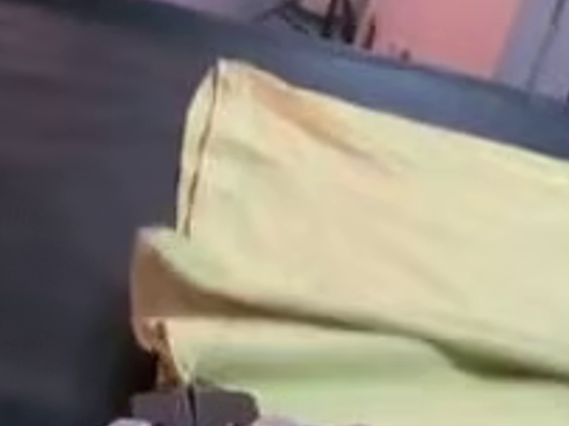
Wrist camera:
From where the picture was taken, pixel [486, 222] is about 16.7 inches away.
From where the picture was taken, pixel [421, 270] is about 14.4 inches away.
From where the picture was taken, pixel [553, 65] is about 50.6 inches away.
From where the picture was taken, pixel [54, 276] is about 12.0 inches away.
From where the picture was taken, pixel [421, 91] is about 23.1 inches away.
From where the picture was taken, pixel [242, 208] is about 14.7 inches away.
